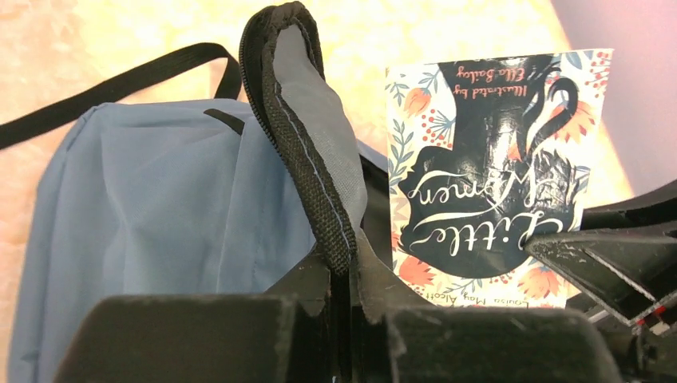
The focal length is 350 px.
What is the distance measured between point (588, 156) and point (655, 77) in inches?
24.81

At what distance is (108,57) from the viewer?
39.8 centimetres

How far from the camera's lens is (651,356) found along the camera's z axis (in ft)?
1.40

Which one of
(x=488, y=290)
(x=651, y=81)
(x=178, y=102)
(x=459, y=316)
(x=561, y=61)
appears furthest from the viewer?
(x=651, y=81)

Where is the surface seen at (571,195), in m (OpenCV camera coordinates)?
(0.148, 0.003, 0.223)

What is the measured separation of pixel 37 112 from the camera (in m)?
0.36

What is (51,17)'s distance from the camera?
0.39 m

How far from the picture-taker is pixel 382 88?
1.697ft

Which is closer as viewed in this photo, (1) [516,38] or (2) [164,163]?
(2) [164,163]

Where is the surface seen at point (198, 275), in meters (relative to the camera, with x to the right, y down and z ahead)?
(-0.142, 0.082, 0.335)

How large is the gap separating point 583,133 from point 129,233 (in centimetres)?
38.2

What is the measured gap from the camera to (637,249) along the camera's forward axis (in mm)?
214

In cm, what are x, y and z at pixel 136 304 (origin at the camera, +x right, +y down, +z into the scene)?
(-2.0, 1.1, 3.3)

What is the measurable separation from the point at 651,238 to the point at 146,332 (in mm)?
273

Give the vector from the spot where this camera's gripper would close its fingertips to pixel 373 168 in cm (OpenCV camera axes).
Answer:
(3.7, -4.9, 29.9)

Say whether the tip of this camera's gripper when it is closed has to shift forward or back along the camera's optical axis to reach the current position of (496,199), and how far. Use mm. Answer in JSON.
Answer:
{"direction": "forward", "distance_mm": 83}

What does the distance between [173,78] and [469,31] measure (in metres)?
0.49

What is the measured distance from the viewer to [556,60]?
198 mm

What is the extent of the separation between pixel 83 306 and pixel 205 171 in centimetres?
16.7

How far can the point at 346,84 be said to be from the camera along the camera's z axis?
49.8 cm

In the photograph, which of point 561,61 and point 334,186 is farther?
point 561,61

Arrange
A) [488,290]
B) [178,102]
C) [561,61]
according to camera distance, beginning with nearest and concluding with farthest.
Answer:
[561,61], [488,290], [178,102]

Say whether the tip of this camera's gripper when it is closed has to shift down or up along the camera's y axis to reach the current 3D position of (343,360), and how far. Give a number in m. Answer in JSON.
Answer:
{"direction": "down", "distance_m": 0.026}

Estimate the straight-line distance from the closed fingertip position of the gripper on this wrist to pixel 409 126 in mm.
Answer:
108

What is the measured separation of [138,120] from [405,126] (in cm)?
30.8

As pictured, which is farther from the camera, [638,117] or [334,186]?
[638,117]

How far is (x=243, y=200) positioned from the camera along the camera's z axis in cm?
34.9
